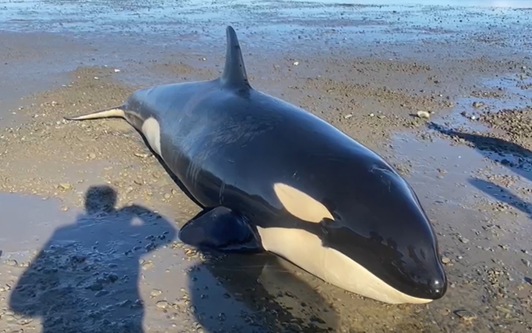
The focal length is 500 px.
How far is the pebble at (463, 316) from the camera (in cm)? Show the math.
Opposite edges: (454, 311), (475, 318)
Real size ≈ 18.7 cm
Size in the image = √((475 − 454)² + (318 − 311)²) = 22 px
Distance = focal length × real size / size in the image = 500 × 18.7 / 22 = 425.0 cm
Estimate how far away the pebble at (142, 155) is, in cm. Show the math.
Opposite edges: (133, 154), (149, 155)
Real size ≈ 23.5 cm
Size in the image = √((149 − 133)² + (155 − 154)²) = 16 px
Distance = focal length × real size / size in the image = 500 × 23.5 / 16 = 734.4 cm
